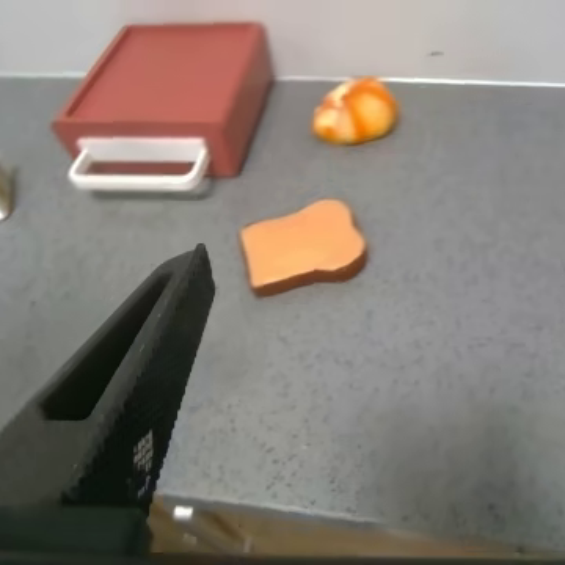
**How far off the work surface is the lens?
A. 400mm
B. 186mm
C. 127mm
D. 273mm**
A

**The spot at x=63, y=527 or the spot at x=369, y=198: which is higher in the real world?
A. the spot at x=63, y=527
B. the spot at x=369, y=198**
A

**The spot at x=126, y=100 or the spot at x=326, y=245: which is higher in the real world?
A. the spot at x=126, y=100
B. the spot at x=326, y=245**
A

